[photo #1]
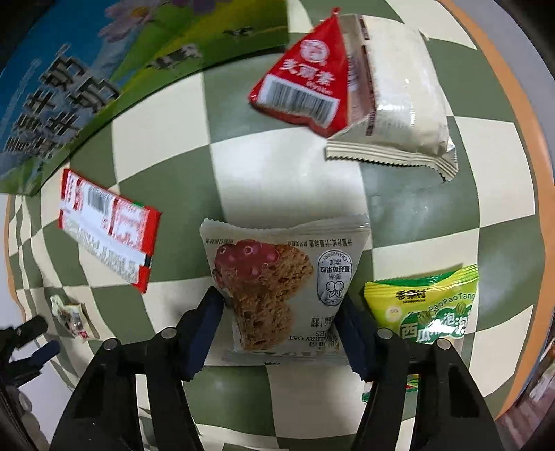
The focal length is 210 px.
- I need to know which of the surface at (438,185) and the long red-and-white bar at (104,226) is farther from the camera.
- The long red-and-white bar at (104,226)
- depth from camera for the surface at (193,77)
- 11.1 cm
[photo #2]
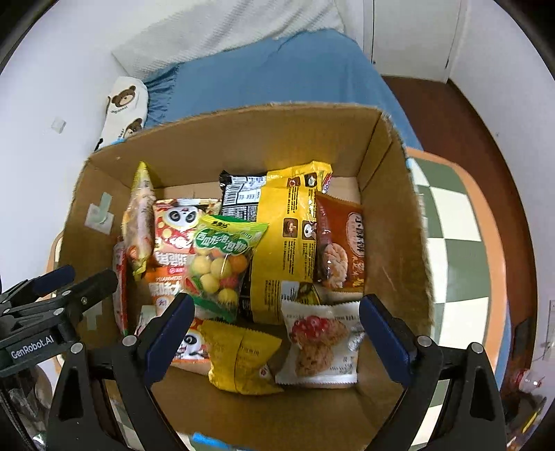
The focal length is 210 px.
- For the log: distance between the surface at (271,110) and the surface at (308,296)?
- 16.4 cm
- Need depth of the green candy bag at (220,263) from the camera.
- 18.0 cm
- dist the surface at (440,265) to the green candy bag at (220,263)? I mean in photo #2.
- 24.9 cm
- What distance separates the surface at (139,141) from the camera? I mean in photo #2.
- 16.7 cm
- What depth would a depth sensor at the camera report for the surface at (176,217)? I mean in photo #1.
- 12.3 cm
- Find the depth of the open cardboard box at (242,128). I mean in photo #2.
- 16.8 cm
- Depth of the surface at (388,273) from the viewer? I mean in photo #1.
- 11.6 cm
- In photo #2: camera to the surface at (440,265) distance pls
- 20.6 cm
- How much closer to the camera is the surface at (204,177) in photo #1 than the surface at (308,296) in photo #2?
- 6.9 cm
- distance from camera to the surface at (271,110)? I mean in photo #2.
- 14.8 cm
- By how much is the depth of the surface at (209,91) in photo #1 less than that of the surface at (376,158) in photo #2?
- 5.8 cm
